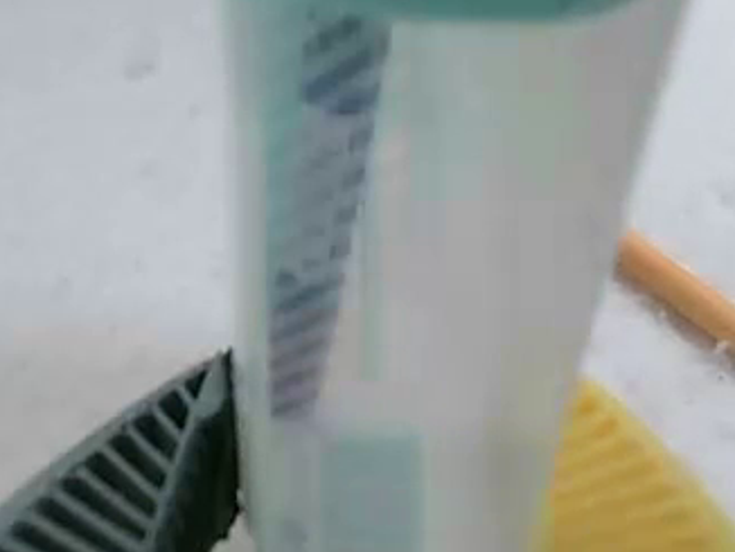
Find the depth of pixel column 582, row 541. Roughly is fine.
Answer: 106 millimetres.
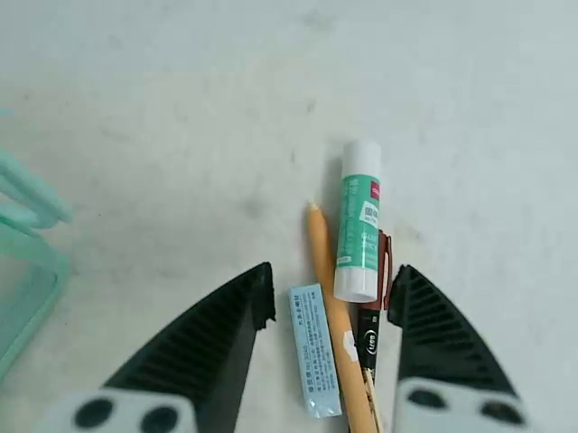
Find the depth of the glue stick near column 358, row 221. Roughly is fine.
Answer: 214 millimetres.
